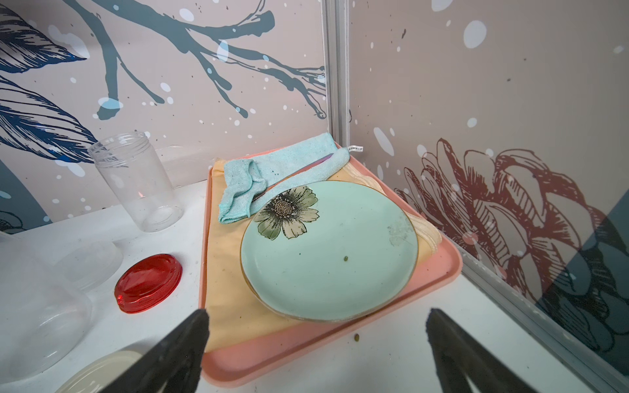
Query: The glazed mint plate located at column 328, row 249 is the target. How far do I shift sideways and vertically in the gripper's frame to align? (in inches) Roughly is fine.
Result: 1 in to the right, 3 in down.
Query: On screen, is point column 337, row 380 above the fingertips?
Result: No.
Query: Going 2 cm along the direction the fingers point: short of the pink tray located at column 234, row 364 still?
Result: Yes.
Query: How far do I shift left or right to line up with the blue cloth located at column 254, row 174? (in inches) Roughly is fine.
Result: 4 in to the left.
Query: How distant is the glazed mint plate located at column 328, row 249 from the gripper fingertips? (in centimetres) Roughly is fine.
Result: 16 cm.
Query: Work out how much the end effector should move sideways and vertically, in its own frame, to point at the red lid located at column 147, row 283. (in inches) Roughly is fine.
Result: 7 in to the left, 4 in down.
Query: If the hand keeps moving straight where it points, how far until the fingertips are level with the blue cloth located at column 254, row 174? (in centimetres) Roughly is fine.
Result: 30 cm.
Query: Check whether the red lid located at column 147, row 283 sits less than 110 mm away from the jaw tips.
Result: No.
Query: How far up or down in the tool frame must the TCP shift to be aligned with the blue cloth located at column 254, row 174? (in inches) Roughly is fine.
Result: 2 in down.
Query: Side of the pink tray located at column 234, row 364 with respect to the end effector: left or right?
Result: Left.
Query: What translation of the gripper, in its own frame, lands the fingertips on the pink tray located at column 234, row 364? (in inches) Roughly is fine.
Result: 3 in to the left, 4 in down, 2 in forward.
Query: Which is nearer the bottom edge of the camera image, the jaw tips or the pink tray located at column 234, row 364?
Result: The pink tray located at column 234, row 364.
